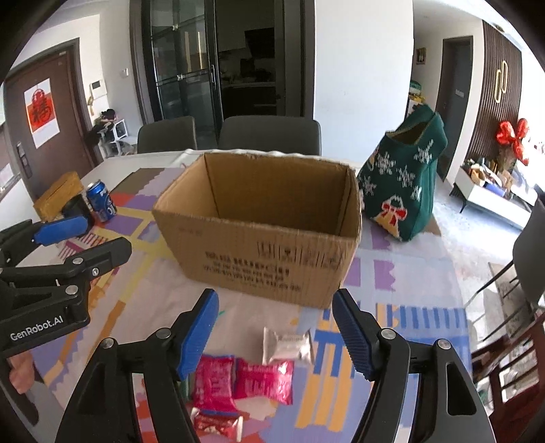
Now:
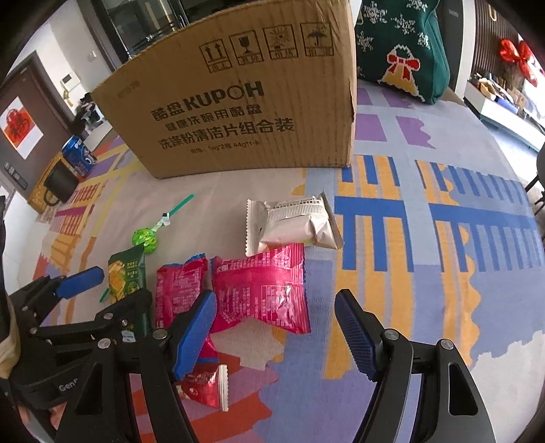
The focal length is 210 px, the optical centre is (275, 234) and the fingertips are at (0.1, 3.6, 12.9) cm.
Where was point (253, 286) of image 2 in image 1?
[264, 379]
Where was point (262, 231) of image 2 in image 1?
[272, 352]
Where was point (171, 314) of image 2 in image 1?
[209, 387]
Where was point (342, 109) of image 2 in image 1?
[333, 289]
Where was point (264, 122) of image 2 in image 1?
[283, 284]
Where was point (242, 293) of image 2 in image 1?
[257, 381]
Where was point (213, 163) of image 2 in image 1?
[238, 287]
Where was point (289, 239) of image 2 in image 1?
[286, 357]
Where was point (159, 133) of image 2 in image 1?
[206, 262]
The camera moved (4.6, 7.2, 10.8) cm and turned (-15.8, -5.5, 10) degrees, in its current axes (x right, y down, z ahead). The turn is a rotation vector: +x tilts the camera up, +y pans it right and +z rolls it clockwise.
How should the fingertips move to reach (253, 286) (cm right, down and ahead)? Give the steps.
Same point in image 1: (264, 379)
Lens distortion: too large to triangulate
Depth by eye ≈ 11.7 cm
Right of the camera = (x - centre x) · depth / focal length = (253 - 275) · 11.7 / 210 = -1.2 cm
Down from the camera = (y - centre y) · depth / focal length = (286 - 234) · 11.7 / 210 = 2.9 cm
Offset = (right, down, depth) - fingertips = (-1.2, 2.9, 11.7) - (0.1, 3.6, 12.9) = (-1.3, -0.7, -1.2) cm
Between the fingers? yes
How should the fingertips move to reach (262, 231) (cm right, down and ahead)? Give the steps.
Same point in image 1: (272, 352)
Lens distortion: too large to triangulate
Depth by eye ≈ 13.6 cm
Right of the camera = (x - centre x) · depth / focal length = (262 - 275) · 13.6 / 210 = -0.8 cm
Down from the camera = (y - centre y) · depth / focal length = (231 - 234) · 13.6 / 210 = -0.2 cm
Offset = (right, down, depth) - fingertips = (-0.8, -0.2, 13.6) - (0.1, 3.6, 12.9) = (-0.9, -3.8, 0.7) cm
Between the fingers? no
